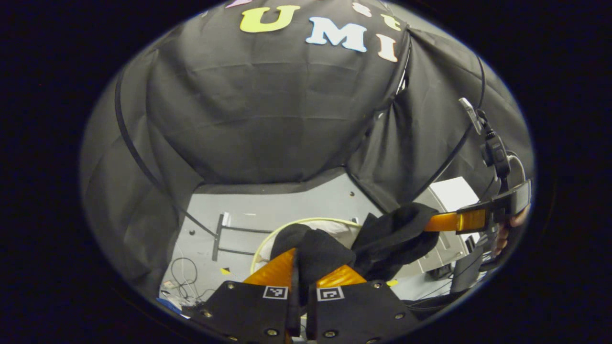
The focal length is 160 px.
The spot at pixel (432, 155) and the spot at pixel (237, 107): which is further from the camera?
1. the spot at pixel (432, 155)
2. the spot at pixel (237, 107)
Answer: 1
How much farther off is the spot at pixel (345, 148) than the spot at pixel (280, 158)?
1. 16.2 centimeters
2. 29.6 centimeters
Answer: 1
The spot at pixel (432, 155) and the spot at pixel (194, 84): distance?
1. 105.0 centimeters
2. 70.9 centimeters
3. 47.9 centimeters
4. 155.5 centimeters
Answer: 4
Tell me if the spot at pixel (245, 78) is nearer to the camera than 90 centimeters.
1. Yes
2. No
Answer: 1
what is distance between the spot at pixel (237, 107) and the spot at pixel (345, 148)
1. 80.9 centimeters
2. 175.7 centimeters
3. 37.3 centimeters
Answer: 1
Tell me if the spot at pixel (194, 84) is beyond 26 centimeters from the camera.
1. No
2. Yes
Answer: 2
